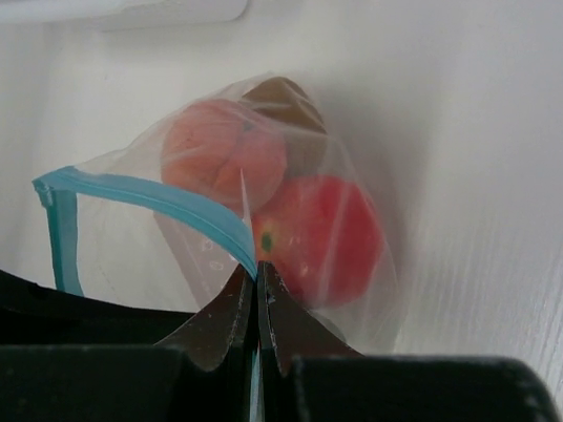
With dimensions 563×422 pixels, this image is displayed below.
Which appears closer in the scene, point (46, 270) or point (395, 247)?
point (395, 247)

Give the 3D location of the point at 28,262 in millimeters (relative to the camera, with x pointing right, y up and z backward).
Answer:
(-271, -56, -429)

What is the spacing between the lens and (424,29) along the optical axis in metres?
0.272

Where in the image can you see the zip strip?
[141,192]

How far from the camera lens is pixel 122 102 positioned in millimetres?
388

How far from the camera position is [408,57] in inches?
10.83

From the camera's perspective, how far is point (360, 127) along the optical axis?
0.934ft

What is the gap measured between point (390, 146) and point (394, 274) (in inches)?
3.30

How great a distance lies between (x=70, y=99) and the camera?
0.422 m

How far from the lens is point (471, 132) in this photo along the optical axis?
25.4cm

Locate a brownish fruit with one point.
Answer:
(292, 110)

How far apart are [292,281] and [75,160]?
294 millimetres

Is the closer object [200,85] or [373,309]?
[373,309]

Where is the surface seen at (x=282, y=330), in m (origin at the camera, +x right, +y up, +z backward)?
(0.000, -0.025, -0.086)

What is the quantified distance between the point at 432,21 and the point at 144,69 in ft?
0.824

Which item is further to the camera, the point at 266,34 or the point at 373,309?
the point at 266,34

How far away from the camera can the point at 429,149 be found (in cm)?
26.4

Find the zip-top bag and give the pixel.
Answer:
(183, 243)

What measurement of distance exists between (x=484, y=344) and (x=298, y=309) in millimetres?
189

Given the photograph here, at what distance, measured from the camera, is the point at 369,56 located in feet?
0.941
